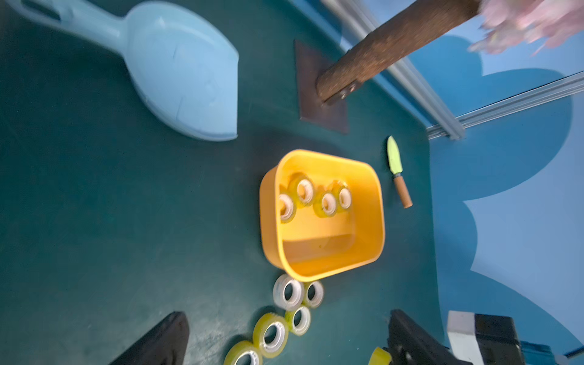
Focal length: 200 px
From where this photo was taken, how far away is the surface at (200, 164)?
249 millimeters
From where this photo was taken, how far away is the surface at (485, 108)?
656 millimeters
From where this photo was taken, how far away is the surface at (232, 265)?
262 millimeters
From where this photo was taken, how far away is the surface at (47, 110)?
176 millimeters
